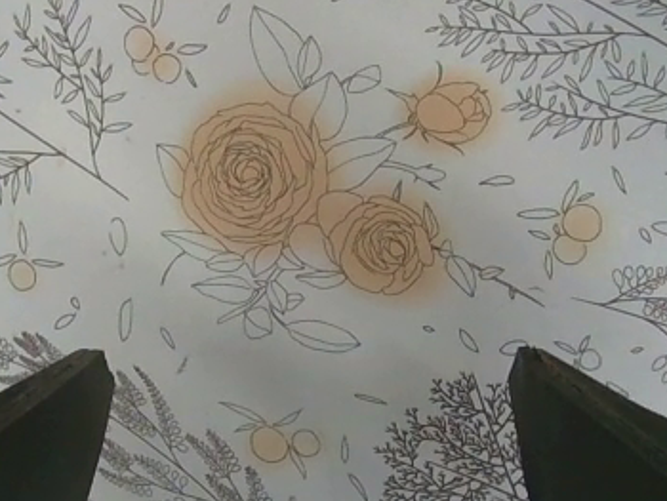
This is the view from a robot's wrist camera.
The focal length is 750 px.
the point at (502,480) depth: 0.207 m
the point at (450,157) camera distance: 0.199 m
the point at (587,254) depth from viewpoint: 0.197 m
the point at (526,467) distance from lens: 0.140 m
estimated 3D distance, the point at (479,334) to the point at (502,480): 0.042 m
depth reading for the point at (479,334): 0.203 m
